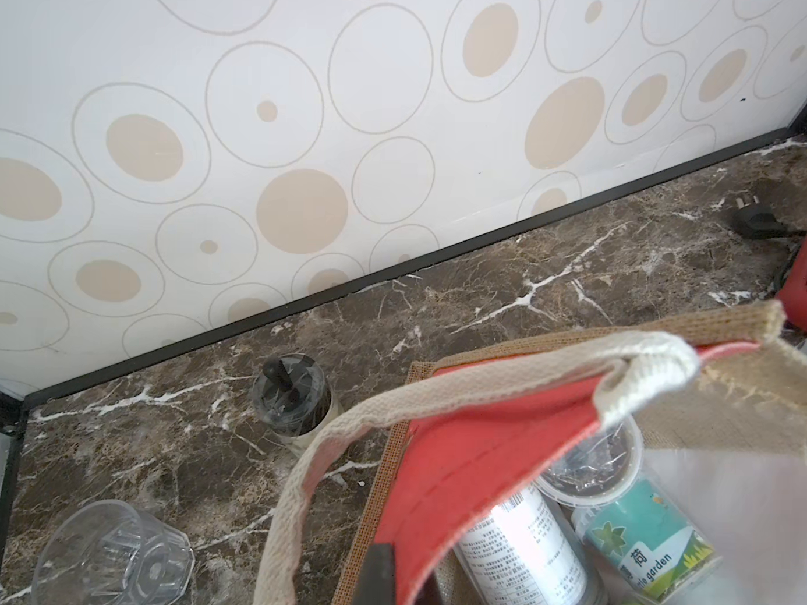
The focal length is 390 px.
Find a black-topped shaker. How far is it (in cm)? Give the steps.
Position in the image: (290, 397)
Edge pixels: (265, 423), (321, 368)
Span in pixels = √((321 − 265)² + (423 − 368)²) = 78 px
True span ≈ 6.1 cm
Distance = focal length × true span / span in pixels = 390 × 6.1 / 78 = 30.5 cm
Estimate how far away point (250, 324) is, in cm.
52.2
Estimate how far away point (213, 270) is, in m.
0.466
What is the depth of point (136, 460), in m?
0.423
